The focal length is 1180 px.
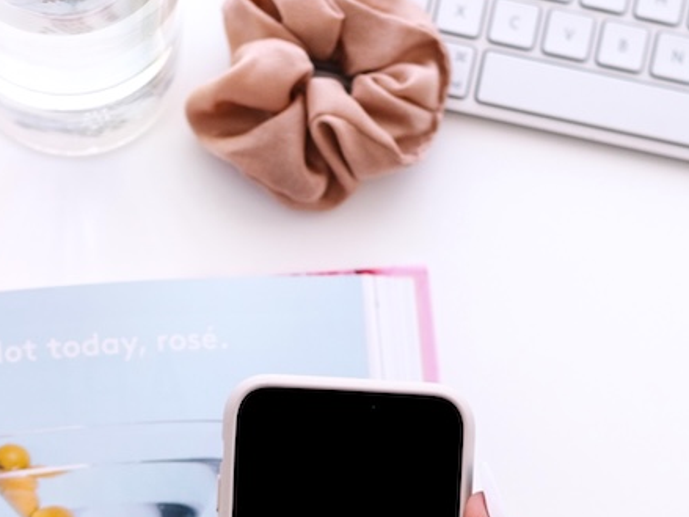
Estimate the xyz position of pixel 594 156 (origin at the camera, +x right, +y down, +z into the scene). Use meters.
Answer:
(0.12, -0.05, 0.57)

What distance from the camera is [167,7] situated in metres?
0.53

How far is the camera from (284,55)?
0.53m

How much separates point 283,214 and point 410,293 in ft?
0.23

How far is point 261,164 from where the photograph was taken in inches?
21.2

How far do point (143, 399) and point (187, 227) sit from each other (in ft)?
0.28

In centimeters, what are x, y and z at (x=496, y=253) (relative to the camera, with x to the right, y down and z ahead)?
(7, 0, 57)

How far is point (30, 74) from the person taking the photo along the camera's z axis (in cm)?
54

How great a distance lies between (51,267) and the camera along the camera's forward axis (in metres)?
0.55

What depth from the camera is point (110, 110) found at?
0.55 m

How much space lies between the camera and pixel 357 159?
54cm

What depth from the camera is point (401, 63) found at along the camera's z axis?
21.5 inches

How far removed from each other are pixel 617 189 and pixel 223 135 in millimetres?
192

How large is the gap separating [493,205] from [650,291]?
0.09 m

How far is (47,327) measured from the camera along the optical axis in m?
0.53

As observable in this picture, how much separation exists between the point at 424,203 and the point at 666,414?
15 centimetres

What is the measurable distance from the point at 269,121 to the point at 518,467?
0.20 m

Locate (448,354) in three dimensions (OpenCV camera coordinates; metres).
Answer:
(0.05, 0.05, 0.56)
